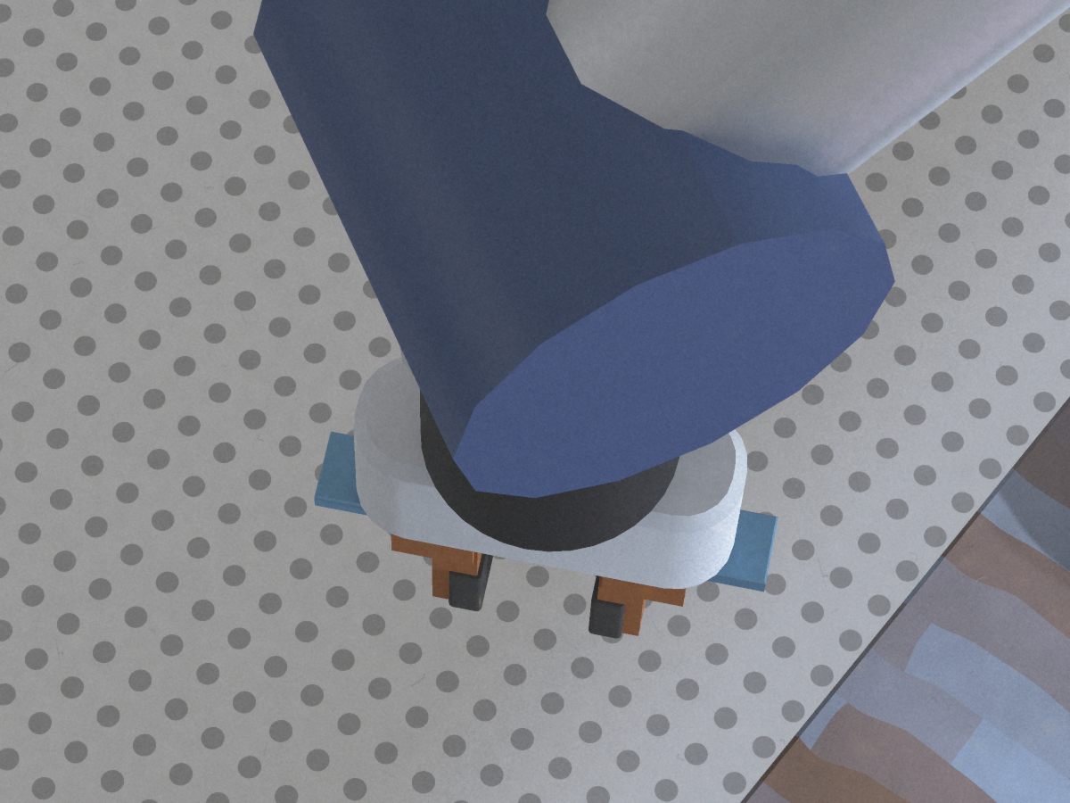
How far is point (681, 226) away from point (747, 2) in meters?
0.047

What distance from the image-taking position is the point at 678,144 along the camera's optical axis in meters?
0.714

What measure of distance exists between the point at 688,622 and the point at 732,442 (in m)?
1.369

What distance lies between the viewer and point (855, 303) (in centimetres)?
76.0

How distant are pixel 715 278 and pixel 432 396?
0.068 metres

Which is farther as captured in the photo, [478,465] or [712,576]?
[712,576]

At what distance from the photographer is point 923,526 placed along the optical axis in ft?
7.503

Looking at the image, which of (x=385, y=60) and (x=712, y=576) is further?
(x=712, y=576)

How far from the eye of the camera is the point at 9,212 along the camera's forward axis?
2376mm

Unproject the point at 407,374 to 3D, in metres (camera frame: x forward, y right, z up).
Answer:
(0.904, -0.033, 0.007)

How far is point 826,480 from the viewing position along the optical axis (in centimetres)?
230.0

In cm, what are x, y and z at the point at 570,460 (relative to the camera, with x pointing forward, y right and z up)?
(77.0, 0.8, -1.3)

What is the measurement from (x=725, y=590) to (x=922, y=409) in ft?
0.607

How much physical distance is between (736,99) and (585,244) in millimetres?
43

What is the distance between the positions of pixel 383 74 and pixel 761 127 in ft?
0.270

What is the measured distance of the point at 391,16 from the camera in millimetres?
736

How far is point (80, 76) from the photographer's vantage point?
7.936 feet

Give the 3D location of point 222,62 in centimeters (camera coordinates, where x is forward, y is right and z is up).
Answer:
(242.4, -21.6, 23.5)

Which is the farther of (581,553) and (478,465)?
(581,553)

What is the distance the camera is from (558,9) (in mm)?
724

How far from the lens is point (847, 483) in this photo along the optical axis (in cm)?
229.9
